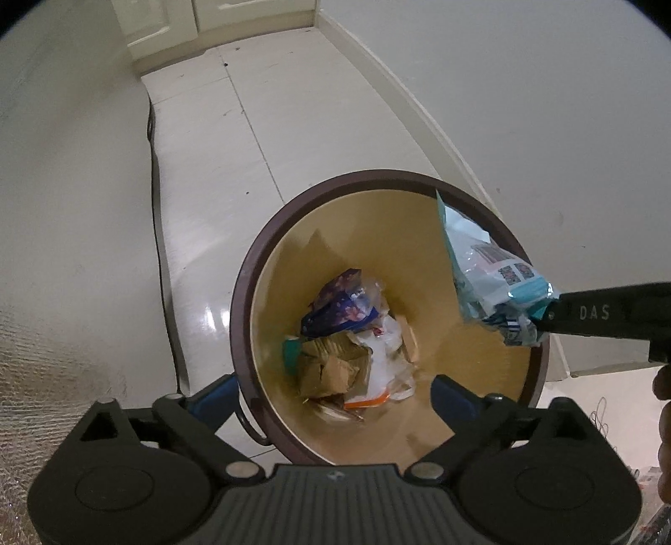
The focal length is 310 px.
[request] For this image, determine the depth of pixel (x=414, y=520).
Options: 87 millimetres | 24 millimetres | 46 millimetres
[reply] 46 millimetres
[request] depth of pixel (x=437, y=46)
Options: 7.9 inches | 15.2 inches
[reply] 15.2 inches
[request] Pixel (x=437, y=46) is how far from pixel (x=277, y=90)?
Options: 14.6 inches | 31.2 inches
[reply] 14.6 inches
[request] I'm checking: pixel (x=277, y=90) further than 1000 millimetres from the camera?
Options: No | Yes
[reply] No
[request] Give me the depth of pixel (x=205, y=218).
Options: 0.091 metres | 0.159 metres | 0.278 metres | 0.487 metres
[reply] 0.487 metres
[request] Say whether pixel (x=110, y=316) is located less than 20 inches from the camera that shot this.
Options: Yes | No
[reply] Yes
